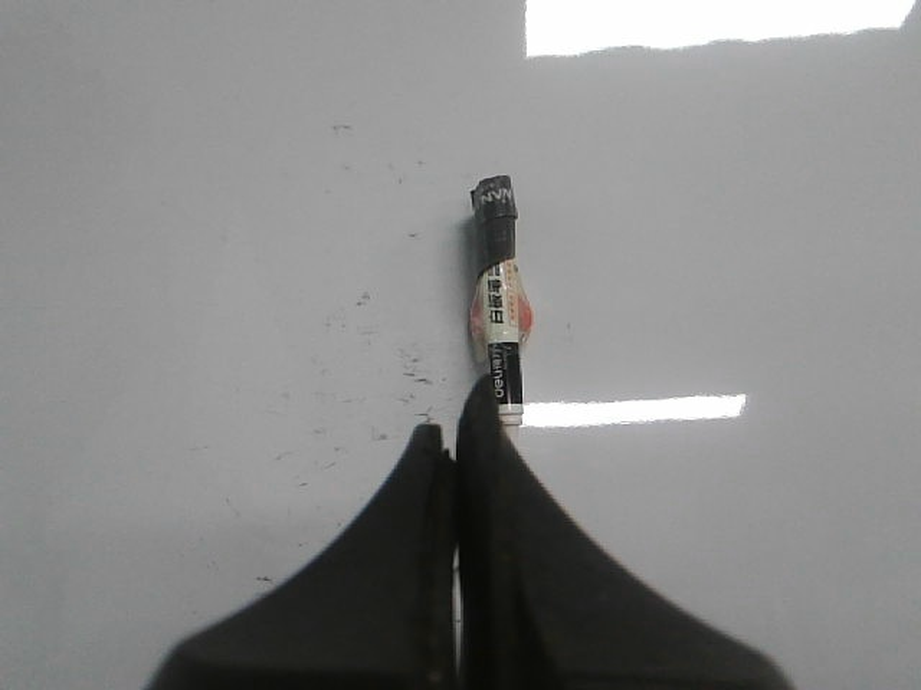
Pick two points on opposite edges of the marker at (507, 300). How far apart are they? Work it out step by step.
True span ≈ 2.5 cm
Endpoints: (474, 300), (527, 300)
Apparent span = 527 − 474 = 53 px
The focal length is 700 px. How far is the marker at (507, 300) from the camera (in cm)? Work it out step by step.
Depth = focal length × true span ÷ apparent span = 700 × 2.5 ÷ 53 = 33.0 cm
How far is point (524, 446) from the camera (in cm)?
33.1
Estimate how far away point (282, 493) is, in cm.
32.7
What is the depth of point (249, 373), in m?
0.339
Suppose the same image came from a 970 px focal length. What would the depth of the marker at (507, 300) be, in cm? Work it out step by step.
Depth = focal length × true span ÷ apparent span = 970 × 2.5 ÷ 53 = 45.8 cm
